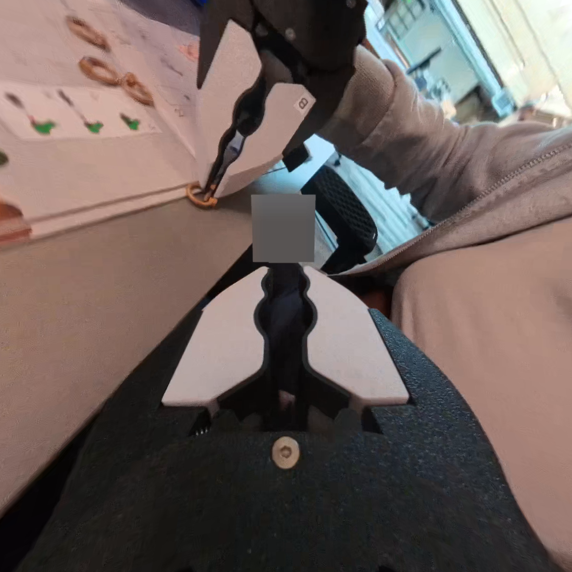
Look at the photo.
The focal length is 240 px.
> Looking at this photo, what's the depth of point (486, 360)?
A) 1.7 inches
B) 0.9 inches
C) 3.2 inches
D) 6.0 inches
D) 6.0 inches
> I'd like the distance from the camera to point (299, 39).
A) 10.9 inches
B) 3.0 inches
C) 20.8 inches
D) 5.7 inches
D) 5.7 inches
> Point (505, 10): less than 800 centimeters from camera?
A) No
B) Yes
B) Yes
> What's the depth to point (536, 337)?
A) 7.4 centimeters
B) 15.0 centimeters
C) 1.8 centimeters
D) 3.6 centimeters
B) 15.0 centimeters
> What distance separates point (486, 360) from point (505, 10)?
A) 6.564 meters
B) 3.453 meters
A) 6.564 meters
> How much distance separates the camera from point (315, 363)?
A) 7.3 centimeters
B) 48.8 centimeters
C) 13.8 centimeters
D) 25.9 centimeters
A) 7.3 centimeters
